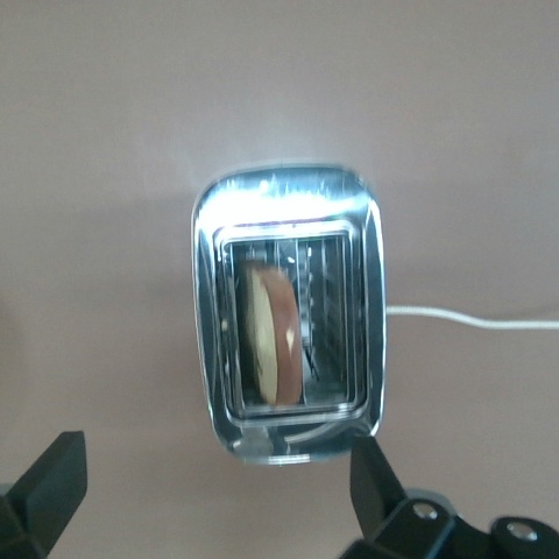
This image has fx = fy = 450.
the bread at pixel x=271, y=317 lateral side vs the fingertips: Right
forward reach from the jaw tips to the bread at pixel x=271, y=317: 16 cm
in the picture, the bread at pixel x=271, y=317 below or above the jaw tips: Above
